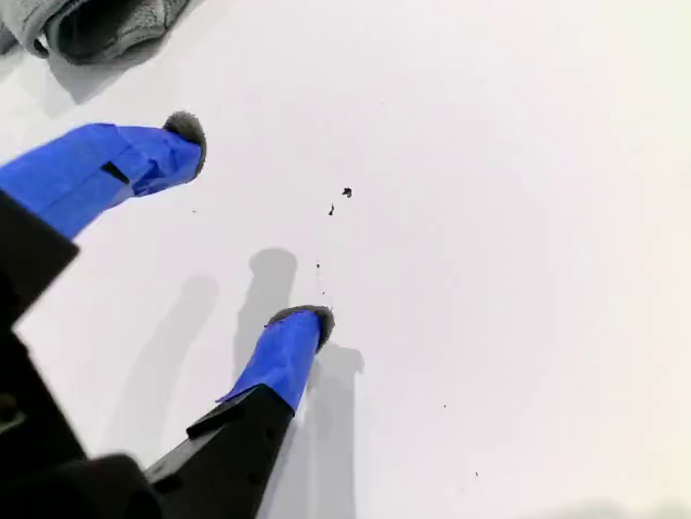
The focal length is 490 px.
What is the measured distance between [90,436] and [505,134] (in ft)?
0.563

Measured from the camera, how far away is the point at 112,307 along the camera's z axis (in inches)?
7.35

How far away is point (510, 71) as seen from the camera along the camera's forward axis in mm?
158

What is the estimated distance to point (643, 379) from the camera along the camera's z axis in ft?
0.404

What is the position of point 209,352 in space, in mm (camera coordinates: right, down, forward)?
(-46, 31, 166)

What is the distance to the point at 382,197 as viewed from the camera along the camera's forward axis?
0.160 m

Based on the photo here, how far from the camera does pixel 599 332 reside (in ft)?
0.425

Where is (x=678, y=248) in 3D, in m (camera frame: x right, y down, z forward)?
(0.089, -0.003, 0.131)

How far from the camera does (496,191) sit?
0.149 m

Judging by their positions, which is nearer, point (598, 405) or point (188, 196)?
point (598, 405)

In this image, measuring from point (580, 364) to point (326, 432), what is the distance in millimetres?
73

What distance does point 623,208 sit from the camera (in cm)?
13.7

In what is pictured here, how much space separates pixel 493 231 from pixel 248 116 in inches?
4.07

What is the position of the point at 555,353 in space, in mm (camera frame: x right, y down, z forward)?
(56, 25, 131)

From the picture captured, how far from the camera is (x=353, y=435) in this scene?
14.4 centimetres

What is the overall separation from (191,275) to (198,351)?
0.091ft

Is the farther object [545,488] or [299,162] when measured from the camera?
[299,162]

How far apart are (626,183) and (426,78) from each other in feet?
0.233

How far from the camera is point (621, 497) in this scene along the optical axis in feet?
0.384

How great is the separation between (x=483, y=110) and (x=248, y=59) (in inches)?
3.84
